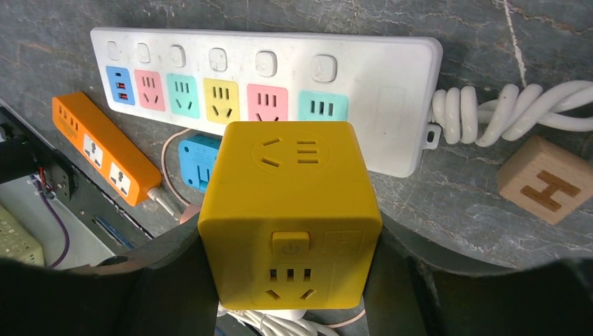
Distance (the white power strip at (198, 80), the orange power strip at (126, 168)) = 17.0 centimetres
the yellow cube adapter at (291, 223) width = 5.6 centimetres
farther object (the orange power strip at (126, 168) | the white power strip at (198, 80)) = The orange power strip
the orange power strip at (126, 168) len = 15.7 centimetres
the yellow cube adapter at (291, 223) z-depth = 9.3 centimetres
width of the orange power strip at (126, 168) in scene = 5.5 centimetres
